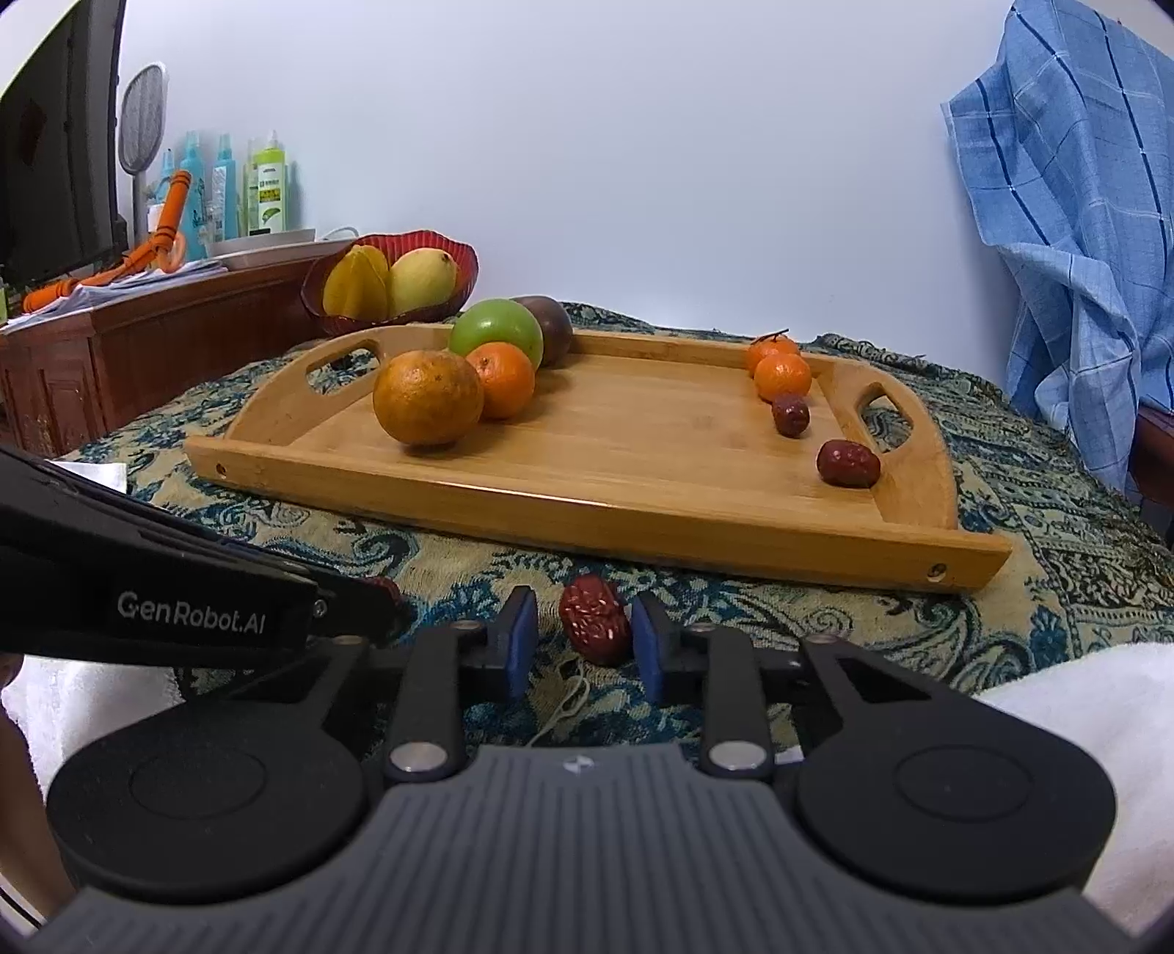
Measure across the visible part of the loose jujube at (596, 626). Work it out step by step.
Actual size ≈ 2.9 cm
Edge pixels: (581, 575), (608, 667)
Size in the image = √((608 - 581)² + (667 - 575)²) = 96 px
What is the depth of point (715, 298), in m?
0.715
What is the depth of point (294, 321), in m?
0.619
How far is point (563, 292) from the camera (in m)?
0.766
